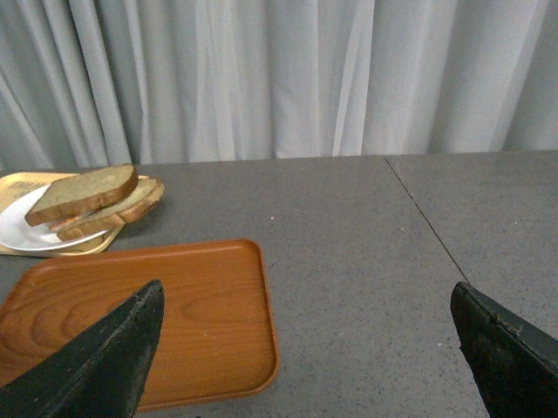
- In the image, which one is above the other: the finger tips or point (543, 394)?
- the finger tips
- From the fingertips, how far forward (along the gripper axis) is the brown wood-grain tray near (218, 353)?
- about 15.4 cm
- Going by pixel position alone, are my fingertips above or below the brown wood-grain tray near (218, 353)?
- above
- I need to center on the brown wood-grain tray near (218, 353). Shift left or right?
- left
